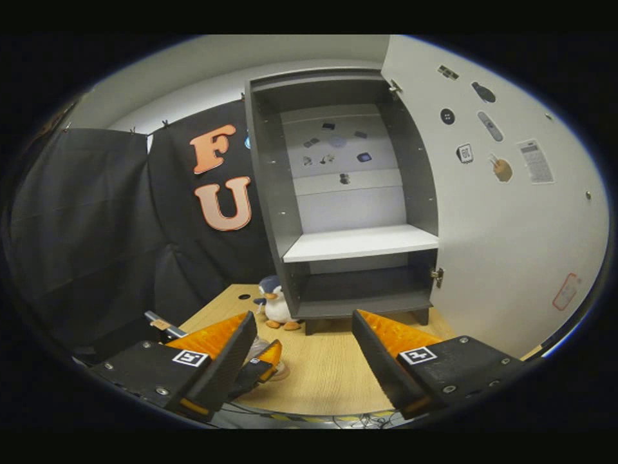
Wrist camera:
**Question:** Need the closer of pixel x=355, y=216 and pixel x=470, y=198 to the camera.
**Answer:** Looks like pixel x=470, y=198.

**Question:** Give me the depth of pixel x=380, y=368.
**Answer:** That's 7.7 cm.

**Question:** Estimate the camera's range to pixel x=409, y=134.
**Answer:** 49.2 cm, roughly.

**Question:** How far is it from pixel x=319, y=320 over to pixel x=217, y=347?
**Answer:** Close to 57.5 cm.

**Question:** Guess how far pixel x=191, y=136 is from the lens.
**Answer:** 95.6 cm, roughly.

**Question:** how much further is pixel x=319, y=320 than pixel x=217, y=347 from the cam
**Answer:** 51.2 cm, approximately.

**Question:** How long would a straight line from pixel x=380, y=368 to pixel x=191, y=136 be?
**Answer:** Looks like 135.5 cm.

